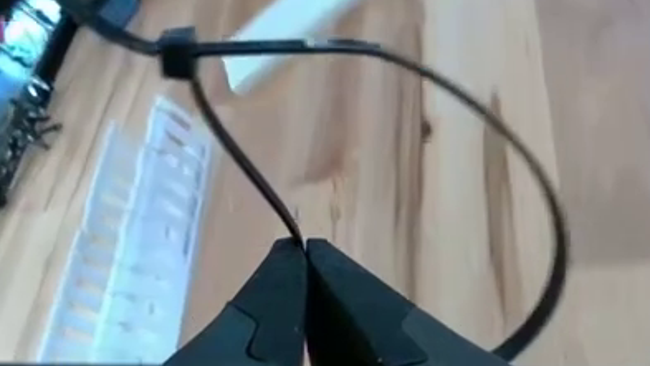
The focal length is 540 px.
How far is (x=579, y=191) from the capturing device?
0.202 meters

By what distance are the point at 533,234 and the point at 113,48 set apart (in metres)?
0.463

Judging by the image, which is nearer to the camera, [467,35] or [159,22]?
[467,35]

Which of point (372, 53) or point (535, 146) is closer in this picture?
point (535, 146)

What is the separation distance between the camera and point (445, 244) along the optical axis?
8.67 inches

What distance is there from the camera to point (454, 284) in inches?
8.29

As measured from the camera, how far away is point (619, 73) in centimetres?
21.6

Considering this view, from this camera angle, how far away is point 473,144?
235 millimetres

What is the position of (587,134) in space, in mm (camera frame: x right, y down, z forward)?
(96, -18, 211)

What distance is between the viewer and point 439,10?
0.287 metres

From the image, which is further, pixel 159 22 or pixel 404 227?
pixel 159 22

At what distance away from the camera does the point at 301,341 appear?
0.068 m

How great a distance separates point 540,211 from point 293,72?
0.587 ft

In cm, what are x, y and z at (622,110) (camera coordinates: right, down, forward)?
(10.6, -2.6, 20.8)

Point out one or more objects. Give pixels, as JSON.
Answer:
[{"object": "black ziptie", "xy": [179, 52]}]

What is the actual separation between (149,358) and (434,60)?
20.6 centimetres

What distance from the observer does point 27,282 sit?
1.350 ft

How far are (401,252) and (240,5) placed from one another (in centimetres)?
26.8
